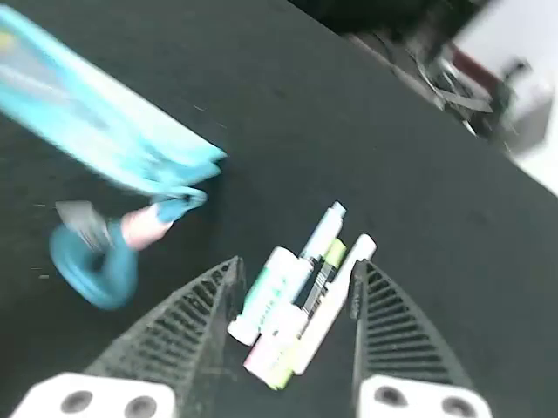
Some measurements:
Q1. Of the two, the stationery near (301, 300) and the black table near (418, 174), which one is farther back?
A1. the black table

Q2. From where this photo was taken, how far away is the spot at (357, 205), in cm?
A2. 39.2 cm, roughly.

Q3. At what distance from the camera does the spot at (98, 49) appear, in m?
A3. It's about 0.373 m away.

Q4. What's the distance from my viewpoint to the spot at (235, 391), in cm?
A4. I'd estimate 30.1 cm.

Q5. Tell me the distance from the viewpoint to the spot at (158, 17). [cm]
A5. I'd estimate 40.5 cm.

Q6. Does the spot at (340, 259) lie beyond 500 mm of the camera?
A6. no

